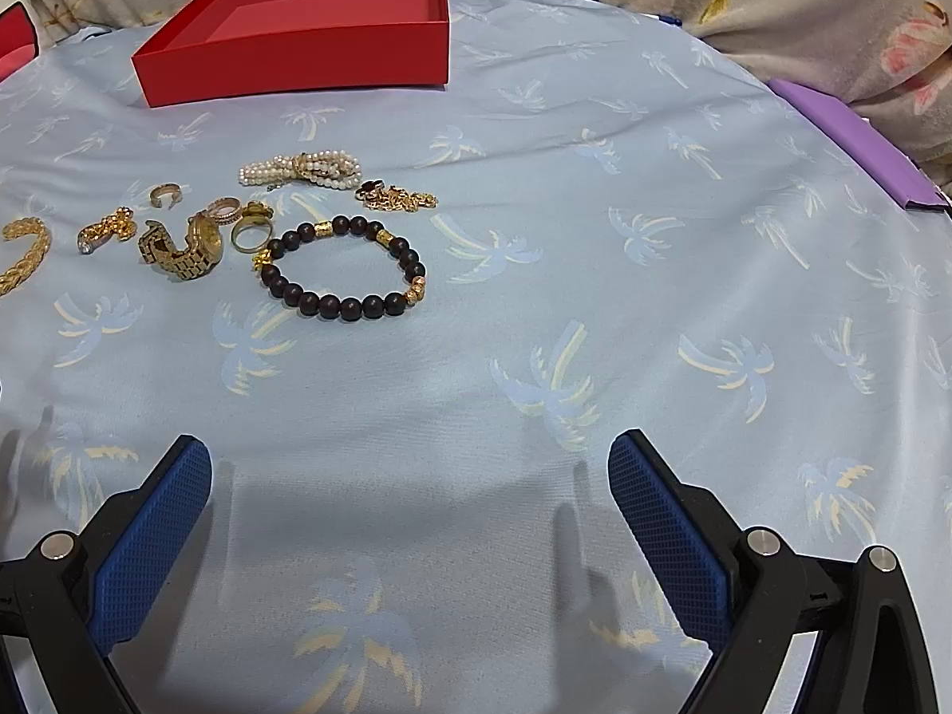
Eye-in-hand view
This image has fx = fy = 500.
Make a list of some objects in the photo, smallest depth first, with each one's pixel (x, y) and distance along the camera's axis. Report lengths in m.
- dark beaded bracelet: [329, 307]; 0.180 m
- gold earring: [203, 251]; 0.194 m
- gold earring: [121, 223]; 0.221 m
- gold ring: [223, 211]; 0.232 m
- gold chain: [376, 195]; 0.236 m
- pearl bracelet: [338, 170]; 0.246 m

